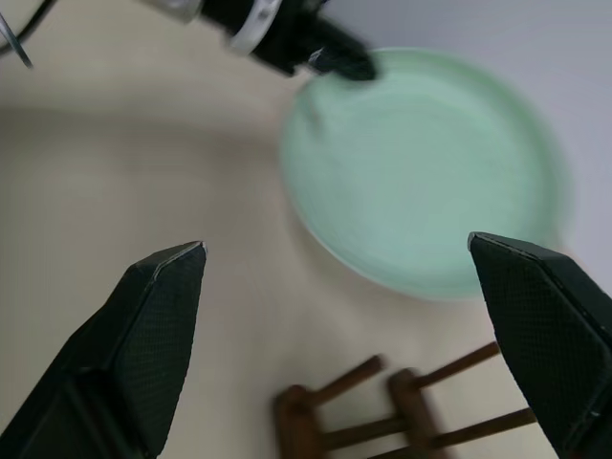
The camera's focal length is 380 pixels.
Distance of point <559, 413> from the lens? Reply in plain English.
0.067 m, roughly.

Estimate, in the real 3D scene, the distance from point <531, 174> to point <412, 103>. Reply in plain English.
About 0.102 m.

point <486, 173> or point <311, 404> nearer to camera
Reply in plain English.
Looks like point <311, 404>.

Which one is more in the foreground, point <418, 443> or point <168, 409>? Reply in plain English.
It's point <168, 409>.

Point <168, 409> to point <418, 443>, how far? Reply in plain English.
It comes to 0.222 m.

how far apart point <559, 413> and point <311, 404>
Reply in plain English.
They're about 0.186 m apart.

